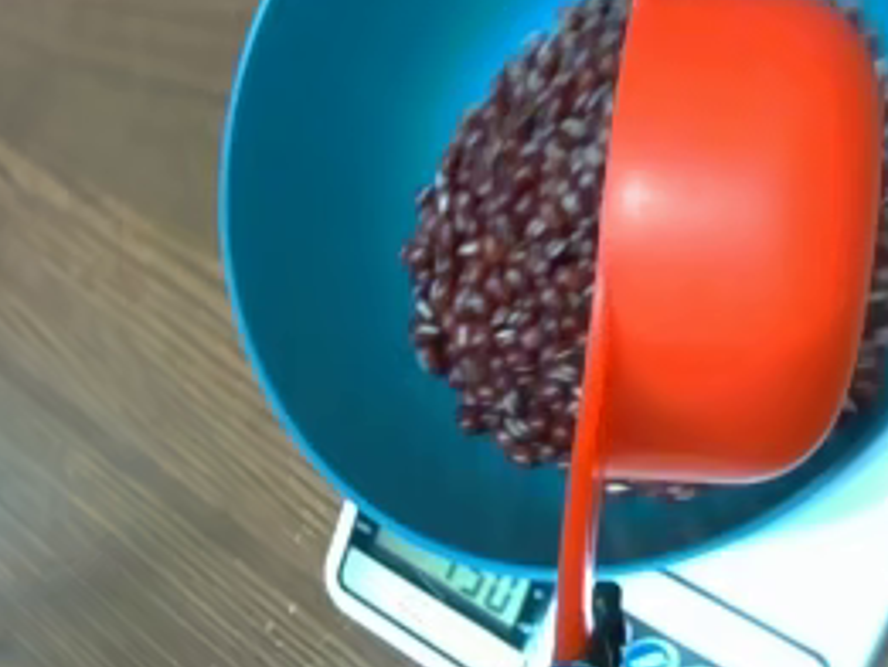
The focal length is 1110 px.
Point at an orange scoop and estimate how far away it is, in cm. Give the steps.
Pixel: (736, 219)
Opposite edges: (594, 315), (855, 345)
Span in pixels = √((855 - 594)² + (345 - 315)²) = 263 px
Real span ≈ 2.9 cm
Distance = focal length · real span / span in pixels = 1110 · 2.9 / 263 = 12.2 cm
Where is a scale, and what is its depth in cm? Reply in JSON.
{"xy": [760, 621], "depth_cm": 26.9}
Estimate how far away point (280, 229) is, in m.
0.251
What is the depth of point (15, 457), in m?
0.410
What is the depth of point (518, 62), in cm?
28.1
